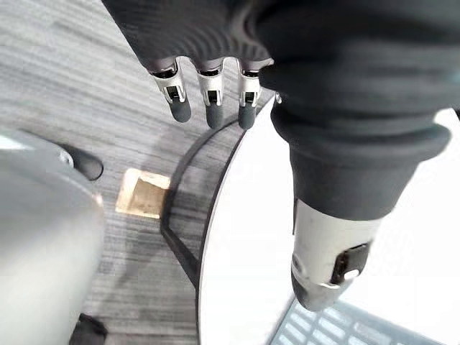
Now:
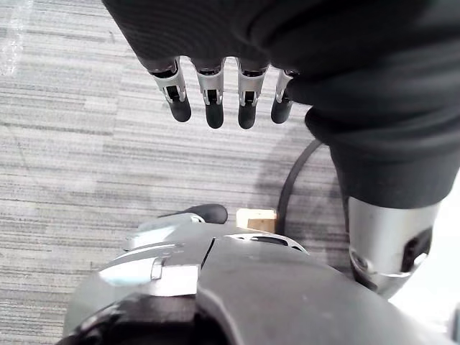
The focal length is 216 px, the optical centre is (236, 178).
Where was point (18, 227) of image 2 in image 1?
out of view
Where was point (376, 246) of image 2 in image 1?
on the gripper
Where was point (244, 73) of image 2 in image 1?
on the gripper
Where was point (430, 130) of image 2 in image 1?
on the gripper
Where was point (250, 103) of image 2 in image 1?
on the gripper
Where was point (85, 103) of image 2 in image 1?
out of view
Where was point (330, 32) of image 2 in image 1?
on the gripper
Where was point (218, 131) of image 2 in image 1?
[125, 77]
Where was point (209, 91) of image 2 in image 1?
on the gripper
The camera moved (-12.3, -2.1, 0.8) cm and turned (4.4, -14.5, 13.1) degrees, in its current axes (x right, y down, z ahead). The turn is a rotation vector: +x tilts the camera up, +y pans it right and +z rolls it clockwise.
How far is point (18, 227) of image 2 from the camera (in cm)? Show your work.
Same point in image 1: out of view, so can't triangulate
Depth by eye ~ 50.9 cm
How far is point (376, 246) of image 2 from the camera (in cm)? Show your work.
Same point in image 1: it moves with the camera, so can't triangulate
Depth by eye ~ 7.3 cm
